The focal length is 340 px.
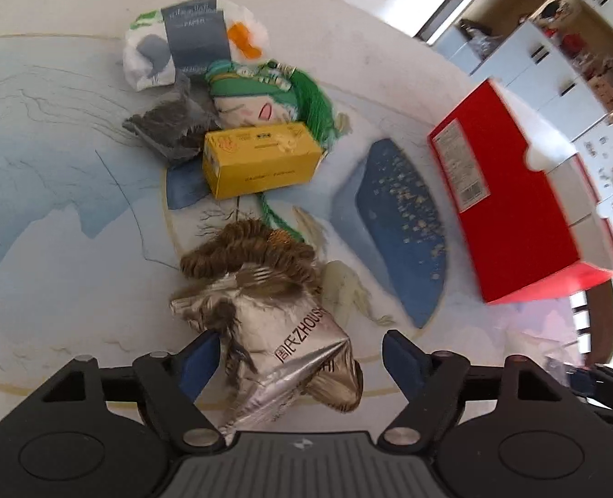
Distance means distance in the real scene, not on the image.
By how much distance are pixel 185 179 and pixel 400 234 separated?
6.98 inches

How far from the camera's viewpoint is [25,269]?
0.467ft

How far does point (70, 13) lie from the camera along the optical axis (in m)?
0.226

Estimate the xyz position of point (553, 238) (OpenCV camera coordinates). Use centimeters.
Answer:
(20.8, -1.0, 23.3)

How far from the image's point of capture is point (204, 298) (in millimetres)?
146

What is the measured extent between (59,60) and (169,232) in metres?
0.201

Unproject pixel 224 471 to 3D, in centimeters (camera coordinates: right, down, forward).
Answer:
(-1.4, 3.8, 4.8)

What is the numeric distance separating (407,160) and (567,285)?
23.0 centimetres

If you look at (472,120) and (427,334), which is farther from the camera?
(472,120)

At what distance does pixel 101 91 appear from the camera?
0.210 m

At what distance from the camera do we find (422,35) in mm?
2688

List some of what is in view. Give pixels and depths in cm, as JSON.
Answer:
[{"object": "dark pouch", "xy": [173, 125], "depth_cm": 19.3}, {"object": "white paper pack", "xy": [186, 37], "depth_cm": 21.3}, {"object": "crumpled silver foil packet", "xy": [286, 353], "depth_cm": 13.3}, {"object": "yellow carton", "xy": [260, 159], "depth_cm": 20.1}, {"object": "green-haired doll", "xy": [260, 96], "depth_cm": 21.5}, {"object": "table", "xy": [31, 232], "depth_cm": 15.1}]

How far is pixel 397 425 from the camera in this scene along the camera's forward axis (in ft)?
0.202

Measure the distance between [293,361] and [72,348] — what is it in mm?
116

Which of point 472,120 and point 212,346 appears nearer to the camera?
point 212,346

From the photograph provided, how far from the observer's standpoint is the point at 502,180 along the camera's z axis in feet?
0.931

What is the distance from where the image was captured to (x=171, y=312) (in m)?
0.175

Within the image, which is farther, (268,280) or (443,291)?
(443,291)
